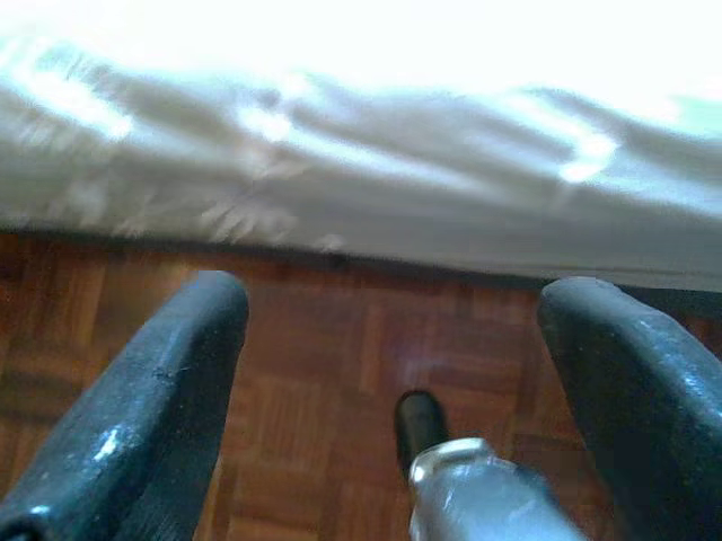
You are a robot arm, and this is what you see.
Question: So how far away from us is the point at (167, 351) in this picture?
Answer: It's roughly 2.6in from the lens.

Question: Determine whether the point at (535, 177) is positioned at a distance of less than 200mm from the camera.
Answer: no

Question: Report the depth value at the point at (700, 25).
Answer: Maybe 9.4in.

